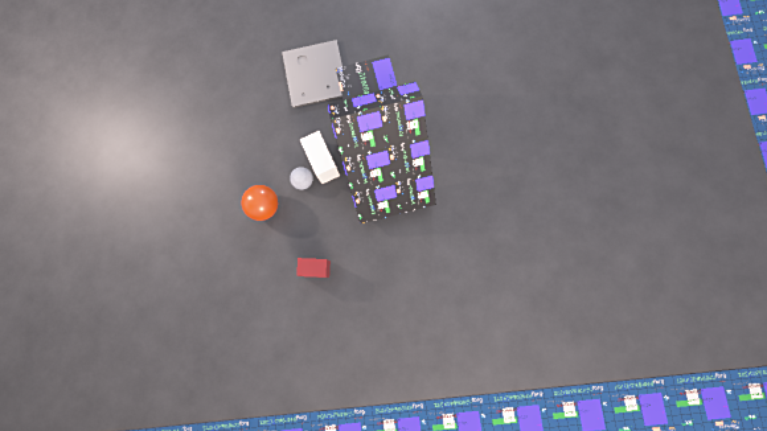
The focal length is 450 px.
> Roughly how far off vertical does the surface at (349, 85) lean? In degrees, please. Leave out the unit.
90
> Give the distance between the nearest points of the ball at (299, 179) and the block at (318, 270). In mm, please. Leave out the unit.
131
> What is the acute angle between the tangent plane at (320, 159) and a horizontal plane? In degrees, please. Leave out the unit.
0
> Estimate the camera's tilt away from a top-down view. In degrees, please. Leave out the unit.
9
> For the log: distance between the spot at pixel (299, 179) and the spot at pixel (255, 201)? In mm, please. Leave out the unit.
90
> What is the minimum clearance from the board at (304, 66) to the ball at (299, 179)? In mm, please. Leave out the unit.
133
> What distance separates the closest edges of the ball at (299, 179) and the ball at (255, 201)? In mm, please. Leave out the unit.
35
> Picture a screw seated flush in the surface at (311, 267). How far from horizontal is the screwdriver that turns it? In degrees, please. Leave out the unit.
90
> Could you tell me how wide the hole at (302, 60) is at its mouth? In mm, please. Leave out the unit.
22
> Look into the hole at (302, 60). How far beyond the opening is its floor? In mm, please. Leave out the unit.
3
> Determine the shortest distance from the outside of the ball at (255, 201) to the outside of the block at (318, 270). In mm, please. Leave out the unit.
96
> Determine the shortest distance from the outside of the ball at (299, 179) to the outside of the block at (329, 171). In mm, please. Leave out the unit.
9
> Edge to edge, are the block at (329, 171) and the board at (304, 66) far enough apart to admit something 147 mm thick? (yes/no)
no
